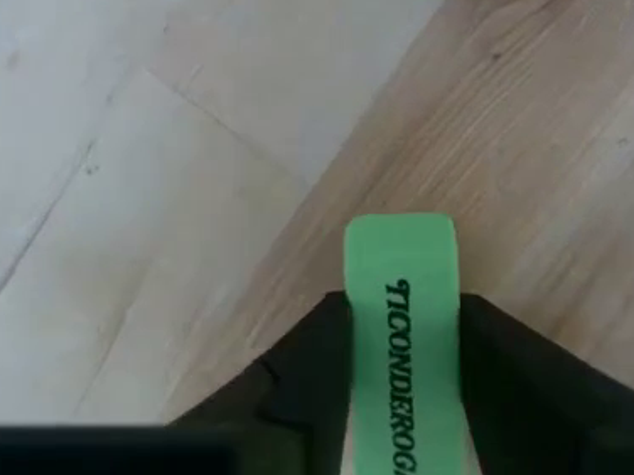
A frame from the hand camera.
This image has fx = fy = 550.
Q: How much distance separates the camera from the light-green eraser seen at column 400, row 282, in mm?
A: ~93 millimetres
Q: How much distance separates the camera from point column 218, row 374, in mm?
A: ~113 millimetres
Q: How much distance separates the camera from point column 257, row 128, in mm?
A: ~106 millimetres
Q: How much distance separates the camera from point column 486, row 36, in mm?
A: ~99 millimetres
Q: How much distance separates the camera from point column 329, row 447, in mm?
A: ~78 millimetres
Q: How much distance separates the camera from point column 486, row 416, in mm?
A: ~85 millimetres
